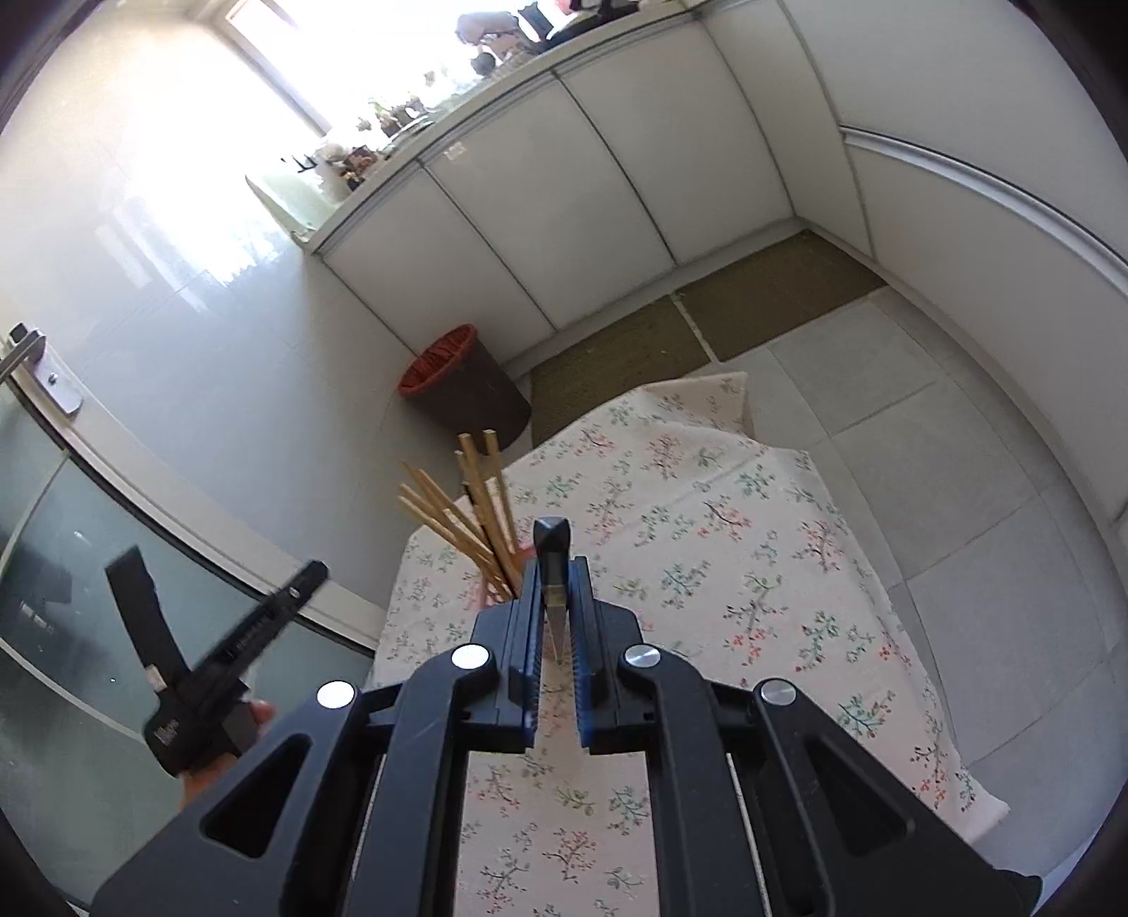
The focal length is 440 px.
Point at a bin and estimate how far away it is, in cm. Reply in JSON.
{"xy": [456, 383], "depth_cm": 103.2}
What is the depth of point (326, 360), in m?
0.931
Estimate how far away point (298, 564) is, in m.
0.557
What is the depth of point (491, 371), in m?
1.099
